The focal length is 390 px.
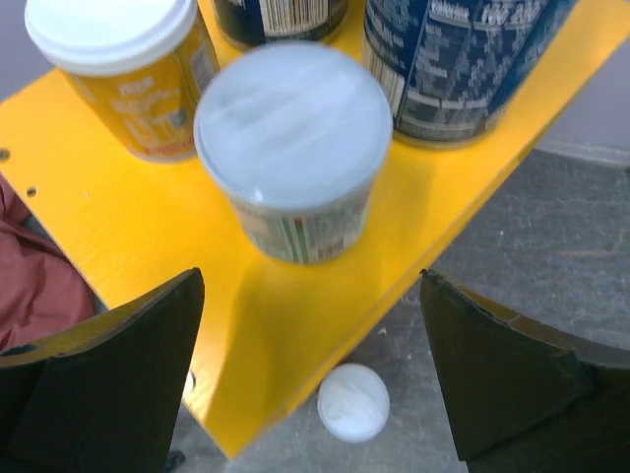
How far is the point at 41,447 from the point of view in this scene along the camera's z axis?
2.54 inches

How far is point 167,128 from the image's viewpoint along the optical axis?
181 millimetres

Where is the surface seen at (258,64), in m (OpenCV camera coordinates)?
(-0.020, -0.063, 0.138)

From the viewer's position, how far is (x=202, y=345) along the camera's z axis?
6.72 inches

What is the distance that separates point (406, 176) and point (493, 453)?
0.137 metres

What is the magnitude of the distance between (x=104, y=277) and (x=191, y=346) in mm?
78

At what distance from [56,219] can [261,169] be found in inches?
5.42

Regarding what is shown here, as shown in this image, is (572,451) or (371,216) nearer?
(572,451)

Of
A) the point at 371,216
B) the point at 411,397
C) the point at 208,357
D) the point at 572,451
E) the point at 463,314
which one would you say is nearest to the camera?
the point at 572,451

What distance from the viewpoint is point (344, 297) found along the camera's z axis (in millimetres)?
177

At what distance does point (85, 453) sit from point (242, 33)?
0.214 meters

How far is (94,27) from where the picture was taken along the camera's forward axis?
5.62 inches

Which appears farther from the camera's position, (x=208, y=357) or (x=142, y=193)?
(x=142, y=193)

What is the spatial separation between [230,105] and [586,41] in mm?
226

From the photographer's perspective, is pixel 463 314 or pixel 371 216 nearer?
pixel 463 314

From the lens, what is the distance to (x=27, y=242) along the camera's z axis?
20.47 inches

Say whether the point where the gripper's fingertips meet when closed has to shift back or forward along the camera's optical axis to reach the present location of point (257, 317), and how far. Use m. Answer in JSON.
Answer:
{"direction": "forward", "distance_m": 0.025}

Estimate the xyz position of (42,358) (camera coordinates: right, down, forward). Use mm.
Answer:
(-48, 21, 68)

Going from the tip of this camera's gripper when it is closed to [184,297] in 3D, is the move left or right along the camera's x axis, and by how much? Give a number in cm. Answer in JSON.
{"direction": "left", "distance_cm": 4.2}

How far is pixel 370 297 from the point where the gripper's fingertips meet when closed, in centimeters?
4.0

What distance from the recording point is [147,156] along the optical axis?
200 millimetres

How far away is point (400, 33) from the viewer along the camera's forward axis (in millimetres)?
152

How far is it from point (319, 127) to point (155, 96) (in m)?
0.082

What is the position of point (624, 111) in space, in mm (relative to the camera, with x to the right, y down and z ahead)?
(430, -175, 528)

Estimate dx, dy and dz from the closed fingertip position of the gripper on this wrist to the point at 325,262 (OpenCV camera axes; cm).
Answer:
(0.7, -0.5, 3.3)

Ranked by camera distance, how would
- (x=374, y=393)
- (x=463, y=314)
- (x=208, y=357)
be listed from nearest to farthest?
1. (x=463, y=314)
2. (x=208, y=357)
3. (x=374, y=393)

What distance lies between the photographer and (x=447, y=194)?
7.66 inches
